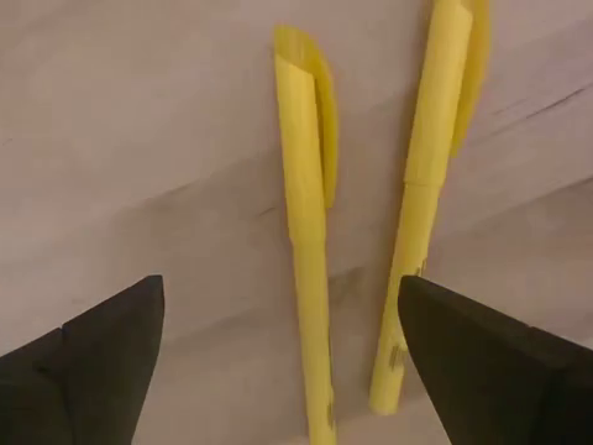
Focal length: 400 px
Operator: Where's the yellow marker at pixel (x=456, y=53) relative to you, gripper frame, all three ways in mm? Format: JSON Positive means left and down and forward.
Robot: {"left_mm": -48, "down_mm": -62, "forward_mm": 25}
